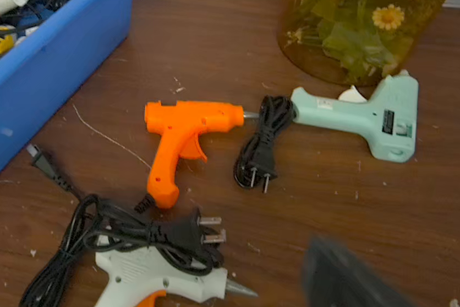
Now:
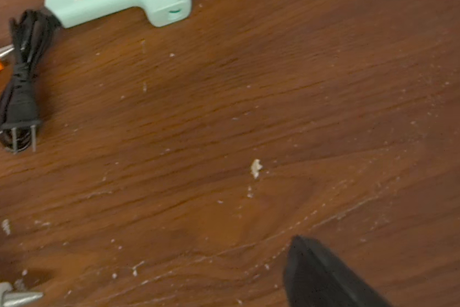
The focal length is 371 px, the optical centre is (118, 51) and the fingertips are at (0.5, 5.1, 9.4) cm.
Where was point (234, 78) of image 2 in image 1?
[441, 227]
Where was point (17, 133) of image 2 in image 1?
[256, 173]
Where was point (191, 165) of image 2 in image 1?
[392, 273]
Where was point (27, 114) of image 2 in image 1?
[269, 164]
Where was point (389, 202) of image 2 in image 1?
out of view
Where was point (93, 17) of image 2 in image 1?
[323, 126]
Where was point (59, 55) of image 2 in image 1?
[285, 138]
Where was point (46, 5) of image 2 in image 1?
[292, 100]
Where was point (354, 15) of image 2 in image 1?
out of view
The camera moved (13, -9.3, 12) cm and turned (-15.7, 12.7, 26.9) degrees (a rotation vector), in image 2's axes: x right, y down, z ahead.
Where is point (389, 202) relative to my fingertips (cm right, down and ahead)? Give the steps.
Same point in image 1: out of view, so can't triangulate
Depth by eye: about 21.1 cm
Right of the camera: about 15.4 cm
Down from the camera: about 8.0 cm
Offset = (right, down, depth) - fingertips = (15.4, 8.0, 21.1) - (0.5, 5.1, 9.4) = (14.9, 2.9, 11.7) cm
Would the fingertips close on that exact spot? no
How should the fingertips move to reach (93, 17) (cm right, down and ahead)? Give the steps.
Same point in image 1: (323, 126)
Lens distortion: small
Corrected for the turn = (323, 126) rotated by (15.7, -12.7, -26.9) degrees = (218, -50)
Shift in x = 218 - 93 = 125 px
Pixels from centre = 218 - 118 = 100 px
Depth = (focal length * move right - pixels from centre * move ahead) / shift = (371 * 13 - 100 * 12) / 125 = (4823 - 1200) / 125 = 3623 / 125 = 29.0 cm
Right of the camera: about -2.0 cm
Down from the camera: about -2.5 cm
Offset = (right, down, depth) - fingertips = (-2.0, -2.5, 29.0) - (0.5, 5.1, 9.4) = (-2.5, -7.6, 19.6) cm
Would the fingertips close on that exact spot? no
